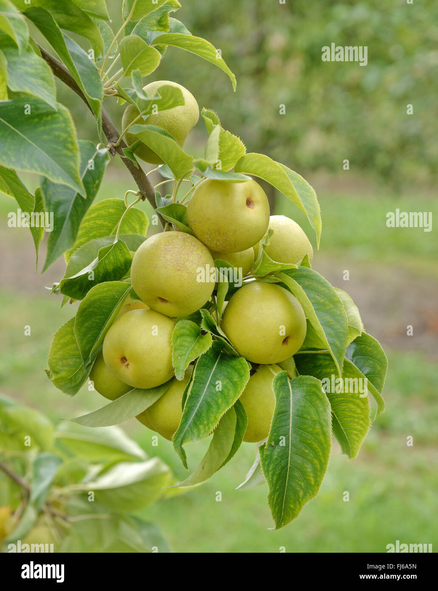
<question>What is the depth value of the pear stem at x=127, y=210?
A) 46 centimetres B) 78 centimetres</question>
<answer>B</answer>
<question>The thin twig at x=105, y=129 is how far from the camera?
A) 72 centimetres B) 128 centimetres</question>
<answer>A</answer>
<question>Please report the distance between the lens and the cluster of pears at x=184, y=294.
A) 17 centimetres B) 69 centimetres C) 34 centimetres D) 8 centimetres</question>
<answer>B</answer>
<question>Along the viewing direction, how far away is the green pear at x=173, y=274?
A) 28 centimetres B) 18 centimetres C) 44 centimetres D) 68 centimetres</question>
<answer>D</answer>
<question>150 centimetres: is pixel x=77, y=204 farther than that from the camera?
A) No B) Yes</question>
<answer>A</answer>
<question>I'd like the distance from the camera to the green leaf at x=295, y=445.
A) 37 centimetres B) 20 centimetres C) 69 centimetres D) 128 centimetres</question>
<answer>C</answer>
<question>Give me the depth of pixel x=159, y=378.
A) 43 centimetres B) 71 centimetres</question>
<answer>B</answer>
